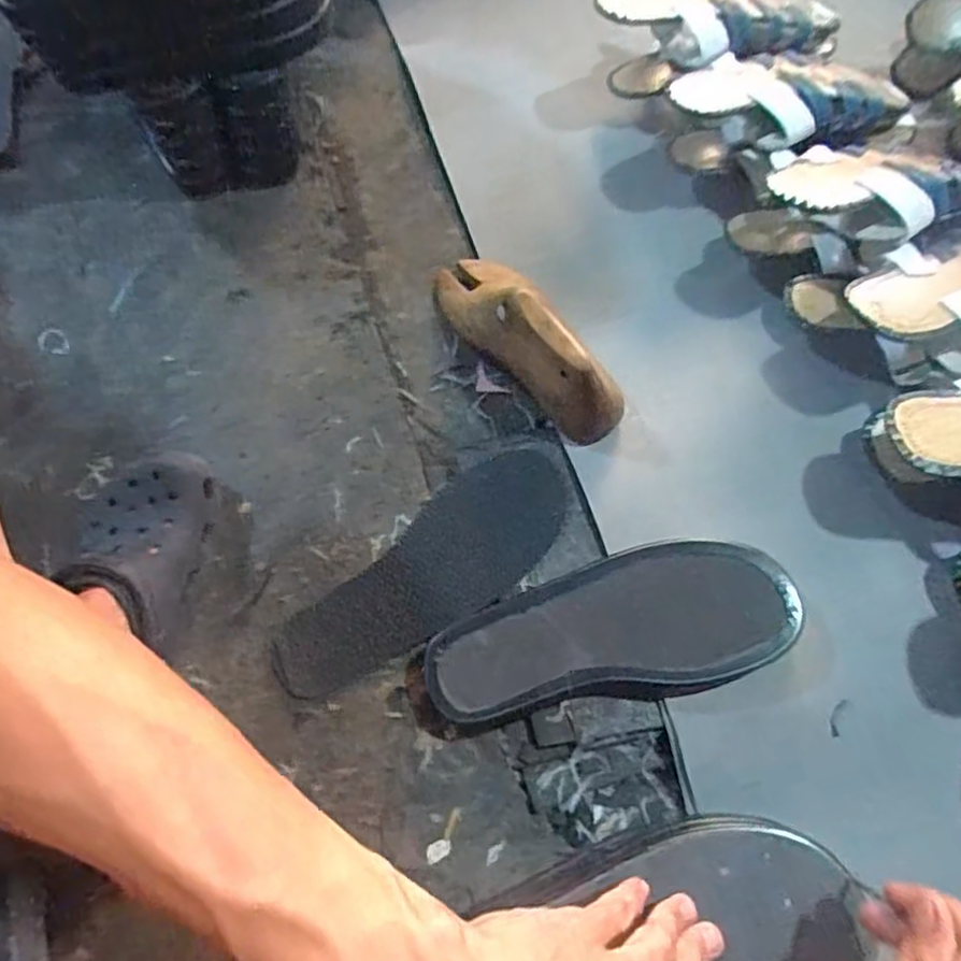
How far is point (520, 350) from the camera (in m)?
0.55
